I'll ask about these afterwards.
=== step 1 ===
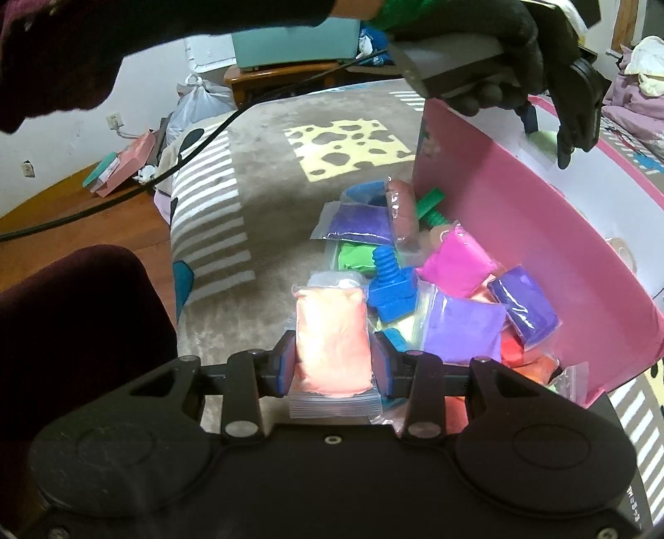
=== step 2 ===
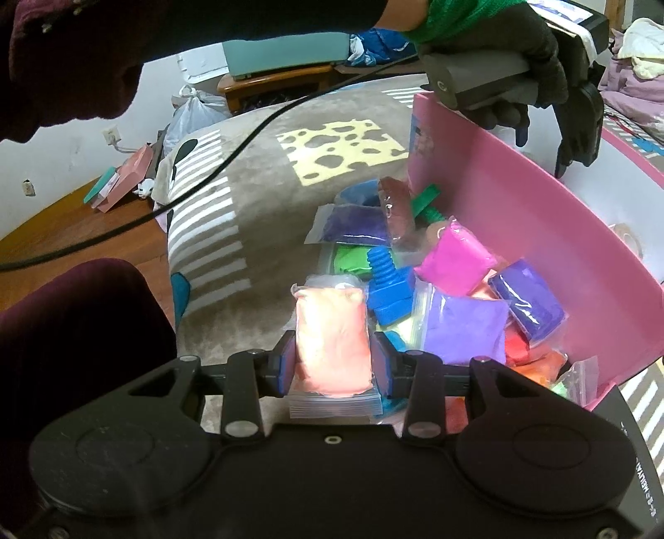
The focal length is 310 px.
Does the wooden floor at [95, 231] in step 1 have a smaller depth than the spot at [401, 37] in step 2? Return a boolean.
false

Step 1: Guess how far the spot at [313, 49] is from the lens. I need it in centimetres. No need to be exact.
88

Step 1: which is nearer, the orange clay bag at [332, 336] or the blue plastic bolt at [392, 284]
orange clay bag

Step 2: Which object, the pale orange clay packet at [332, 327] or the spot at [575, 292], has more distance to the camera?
spot at [575, 292]

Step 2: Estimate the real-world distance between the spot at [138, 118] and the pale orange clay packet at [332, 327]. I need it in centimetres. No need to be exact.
158

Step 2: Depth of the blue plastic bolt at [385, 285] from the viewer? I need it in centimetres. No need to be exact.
20

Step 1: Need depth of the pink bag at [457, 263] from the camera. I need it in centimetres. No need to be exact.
20

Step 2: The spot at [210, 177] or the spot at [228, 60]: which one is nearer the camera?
spot at [210, 177]

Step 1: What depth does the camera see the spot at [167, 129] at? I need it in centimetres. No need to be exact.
107

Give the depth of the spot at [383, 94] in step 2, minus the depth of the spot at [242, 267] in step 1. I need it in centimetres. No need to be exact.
23

